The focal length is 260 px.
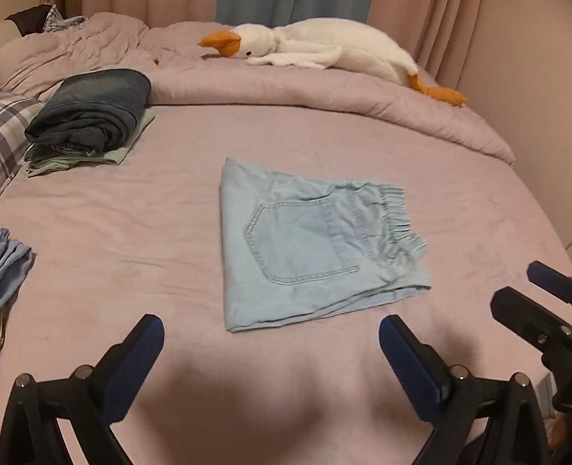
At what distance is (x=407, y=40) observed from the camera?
3.351ft

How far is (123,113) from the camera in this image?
0.33m

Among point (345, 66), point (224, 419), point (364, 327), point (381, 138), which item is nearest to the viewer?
point (224, 419)

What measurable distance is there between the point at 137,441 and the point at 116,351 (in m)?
0.15

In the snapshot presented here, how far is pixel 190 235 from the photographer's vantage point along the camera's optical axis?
0.28 metres

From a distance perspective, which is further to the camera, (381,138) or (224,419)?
(381,138)

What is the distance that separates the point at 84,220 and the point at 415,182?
1.739 ft

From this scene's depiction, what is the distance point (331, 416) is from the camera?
178 millimetres

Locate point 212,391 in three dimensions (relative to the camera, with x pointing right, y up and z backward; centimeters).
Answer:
(-5.9, -13.0, -17.9)

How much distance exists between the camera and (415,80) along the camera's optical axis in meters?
0.67

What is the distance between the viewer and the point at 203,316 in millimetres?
223

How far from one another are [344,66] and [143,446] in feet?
2.89

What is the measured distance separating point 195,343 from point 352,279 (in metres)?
0.16

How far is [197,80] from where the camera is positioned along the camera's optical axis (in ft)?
1.53

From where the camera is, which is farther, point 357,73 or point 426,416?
point 357,73

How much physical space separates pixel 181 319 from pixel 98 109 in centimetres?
34.3

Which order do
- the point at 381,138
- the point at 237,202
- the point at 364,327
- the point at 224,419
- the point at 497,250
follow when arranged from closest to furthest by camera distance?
the point at 224,419 < the point at 364,327 < the point at 237,202 < the point at 497,250 < the point at 381,138

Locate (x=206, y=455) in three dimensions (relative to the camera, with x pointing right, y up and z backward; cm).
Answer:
(-6.0, -17.4, -14.0)

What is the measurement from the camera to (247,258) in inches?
9.52

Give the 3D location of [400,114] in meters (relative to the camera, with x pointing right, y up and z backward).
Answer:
(0.295, 0.306, -0.572)

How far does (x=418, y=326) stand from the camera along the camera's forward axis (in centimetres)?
24.7

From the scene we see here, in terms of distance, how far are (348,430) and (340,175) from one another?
34.6 centimetres

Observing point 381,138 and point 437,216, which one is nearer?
point 437,216
